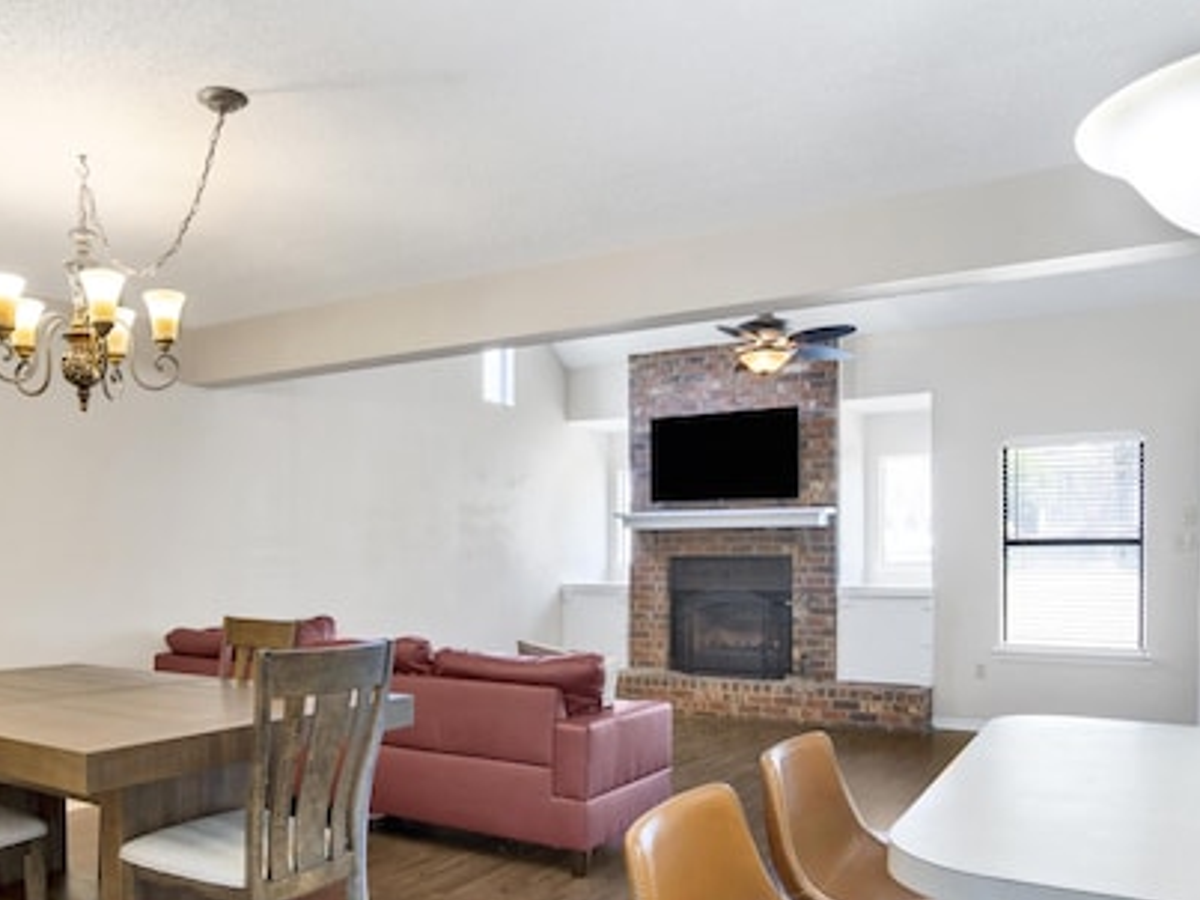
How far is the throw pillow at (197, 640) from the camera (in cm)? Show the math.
Edges: (163, 641), (223, 643)
Actual span ≈ 29.7 cm
Span in the image = √((223 − 163)² + (643 − 641)²) = 60 px
Focal length ≈ 990 px
Depth = focal length × actual span ÷ span in the image = 990 × 29.7 ÷ 60 = 490.1 cm
